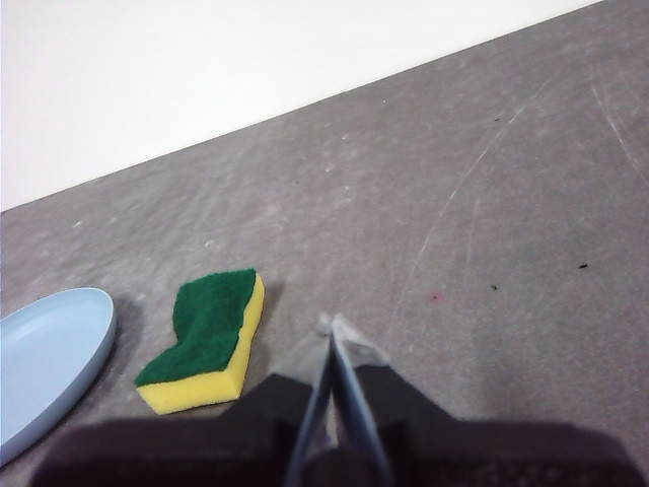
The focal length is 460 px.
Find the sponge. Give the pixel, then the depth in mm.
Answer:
[206, 337], 295 mm

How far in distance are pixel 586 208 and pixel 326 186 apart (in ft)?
0.831

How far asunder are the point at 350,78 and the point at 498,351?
582mm

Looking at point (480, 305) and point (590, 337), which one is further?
point (480, 305)

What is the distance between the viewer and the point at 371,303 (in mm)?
314

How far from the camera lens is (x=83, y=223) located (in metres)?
0.672

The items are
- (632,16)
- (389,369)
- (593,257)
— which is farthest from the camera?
(632,16)

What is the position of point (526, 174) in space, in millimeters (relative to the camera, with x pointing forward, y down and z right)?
(372, -55, 157)

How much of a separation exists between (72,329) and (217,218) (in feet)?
0.592

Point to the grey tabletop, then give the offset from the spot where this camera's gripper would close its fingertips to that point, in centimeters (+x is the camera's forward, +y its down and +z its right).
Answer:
(487, 202), offset (22.7, -5.7, 12.2)

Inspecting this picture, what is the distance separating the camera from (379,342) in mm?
285

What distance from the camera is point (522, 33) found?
0.654 metres

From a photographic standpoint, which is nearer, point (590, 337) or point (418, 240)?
point (590, 337)

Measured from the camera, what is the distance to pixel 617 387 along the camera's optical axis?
0.211 m

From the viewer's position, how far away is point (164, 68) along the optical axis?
2.422 feet

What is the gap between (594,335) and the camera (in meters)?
0.236

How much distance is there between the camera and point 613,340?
231mm

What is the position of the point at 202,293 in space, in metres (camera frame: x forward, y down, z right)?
(0.335, 0.038, -0.095)

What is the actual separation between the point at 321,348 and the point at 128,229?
0.550 meters
